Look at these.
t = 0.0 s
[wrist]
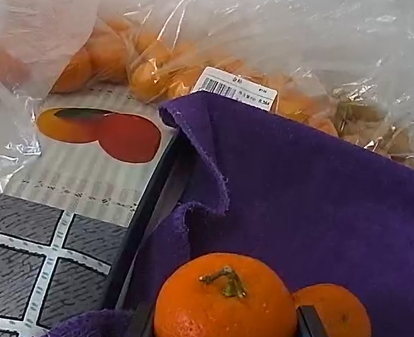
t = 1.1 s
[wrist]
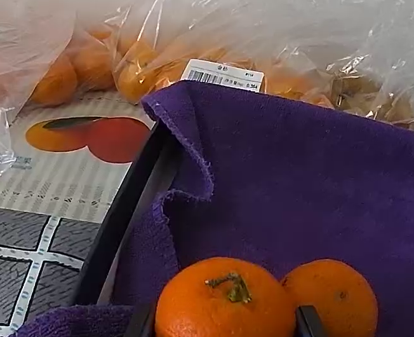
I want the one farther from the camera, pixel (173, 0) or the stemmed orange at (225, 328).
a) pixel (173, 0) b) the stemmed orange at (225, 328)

a

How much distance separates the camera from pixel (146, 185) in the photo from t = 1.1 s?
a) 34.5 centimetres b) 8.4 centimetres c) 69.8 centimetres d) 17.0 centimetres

d

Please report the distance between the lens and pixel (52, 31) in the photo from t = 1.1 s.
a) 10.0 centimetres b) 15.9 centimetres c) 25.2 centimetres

c

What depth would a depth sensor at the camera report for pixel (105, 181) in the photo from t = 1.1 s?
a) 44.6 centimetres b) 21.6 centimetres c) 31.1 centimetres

b

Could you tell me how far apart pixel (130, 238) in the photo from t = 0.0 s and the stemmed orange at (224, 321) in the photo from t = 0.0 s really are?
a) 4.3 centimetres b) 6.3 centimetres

b

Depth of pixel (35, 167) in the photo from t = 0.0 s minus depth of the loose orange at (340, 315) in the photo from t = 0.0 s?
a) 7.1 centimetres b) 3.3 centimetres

a

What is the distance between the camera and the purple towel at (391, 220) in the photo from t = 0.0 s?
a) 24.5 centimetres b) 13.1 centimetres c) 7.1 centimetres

a

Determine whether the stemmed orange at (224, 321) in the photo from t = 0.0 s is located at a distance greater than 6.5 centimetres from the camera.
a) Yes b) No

a

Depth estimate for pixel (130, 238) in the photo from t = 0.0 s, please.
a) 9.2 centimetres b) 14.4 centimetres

b

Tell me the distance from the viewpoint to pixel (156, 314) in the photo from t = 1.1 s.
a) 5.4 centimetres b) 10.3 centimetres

b

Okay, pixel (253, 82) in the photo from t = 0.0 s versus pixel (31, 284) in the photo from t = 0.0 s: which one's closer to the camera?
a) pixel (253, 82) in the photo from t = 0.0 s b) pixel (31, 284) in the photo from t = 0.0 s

b

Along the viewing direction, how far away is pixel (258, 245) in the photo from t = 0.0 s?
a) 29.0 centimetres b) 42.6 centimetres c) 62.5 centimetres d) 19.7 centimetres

d

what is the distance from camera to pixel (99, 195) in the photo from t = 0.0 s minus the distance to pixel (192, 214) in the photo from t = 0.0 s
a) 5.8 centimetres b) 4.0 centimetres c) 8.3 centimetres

b

